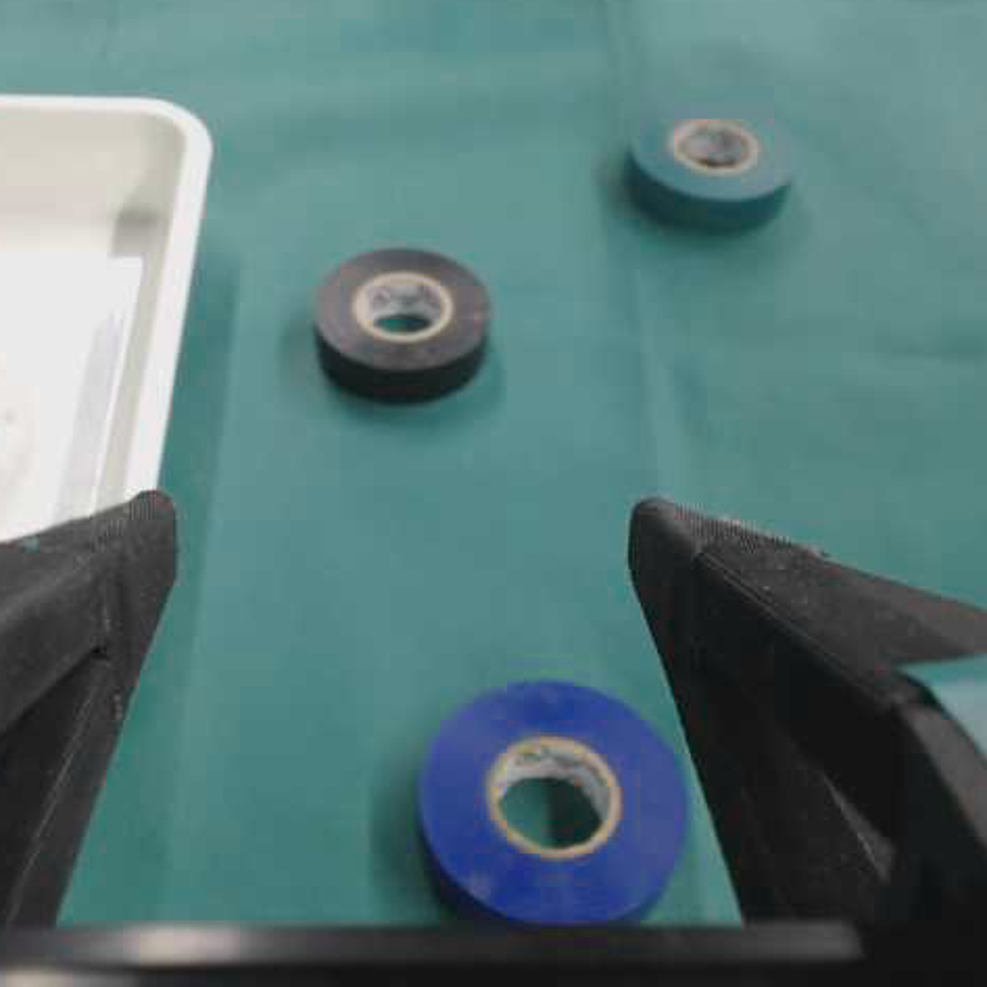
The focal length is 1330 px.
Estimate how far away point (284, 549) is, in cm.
44.5
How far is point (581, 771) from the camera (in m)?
0.381
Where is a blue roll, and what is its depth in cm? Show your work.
Pixel: (570, 735)
Endpoints: (418, 803), (685, 803)
Apparent size = 685 - 418 = 267 px
Physical size ≈ 7.4 cm
Distance = focal length * physical size / apparent size = 1330 * 7.4 / 267 = 36.9 cm
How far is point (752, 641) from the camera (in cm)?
12.5
